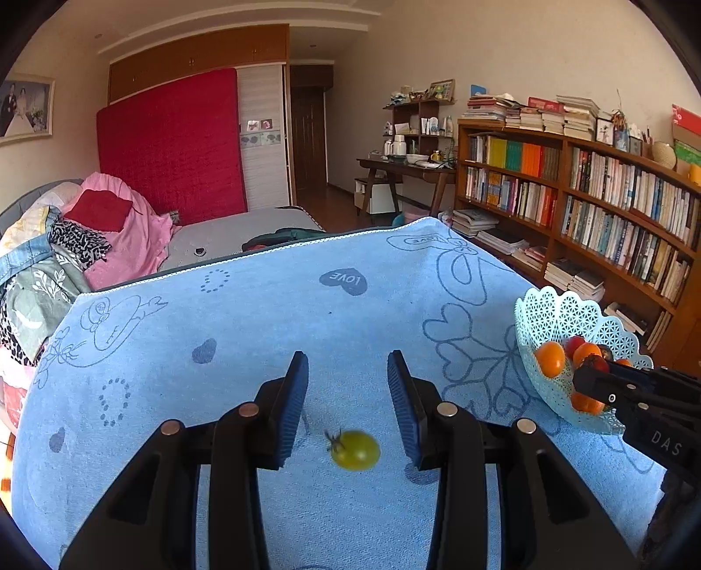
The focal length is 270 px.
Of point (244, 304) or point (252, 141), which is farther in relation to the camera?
point (252, 141)

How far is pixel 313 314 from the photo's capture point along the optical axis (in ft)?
1.08

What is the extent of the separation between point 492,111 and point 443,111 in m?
0.86

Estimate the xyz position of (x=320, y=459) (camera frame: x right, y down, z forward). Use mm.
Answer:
(-21, 131, 179)

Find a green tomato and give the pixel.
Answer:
[355, 450]

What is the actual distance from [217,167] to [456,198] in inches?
93.26

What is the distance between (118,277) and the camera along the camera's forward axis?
33.26 inches

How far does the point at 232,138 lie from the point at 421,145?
192.9cm

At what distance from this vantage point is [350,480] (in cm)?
16.3

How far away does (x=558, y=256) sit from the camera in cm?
112.4

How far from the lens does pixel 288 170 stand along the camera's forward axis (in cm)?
311.1

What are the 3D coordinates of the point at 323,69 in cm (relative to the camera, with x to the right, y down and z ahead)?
(-44.3, -406.9, 375.7)

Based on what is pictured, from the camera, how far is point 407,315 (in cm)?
32.2

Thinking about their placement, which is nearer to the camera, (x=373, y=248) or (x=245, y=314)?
(x=245, y=314)

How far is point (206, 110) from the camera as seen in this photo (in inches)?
82.52

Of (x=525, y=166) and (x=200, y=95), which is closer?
(x=525, y=166)

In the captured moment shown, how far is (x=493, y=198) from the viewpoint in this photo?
1475 mm

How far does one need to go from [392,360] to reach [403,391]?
0.02 meters

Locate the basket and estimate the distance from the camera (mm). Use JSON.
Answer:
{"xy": [565, 307], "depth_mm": 264}

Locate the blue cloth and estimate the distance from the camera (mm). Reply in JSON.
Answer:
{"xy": [262, 307], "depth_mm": 341}
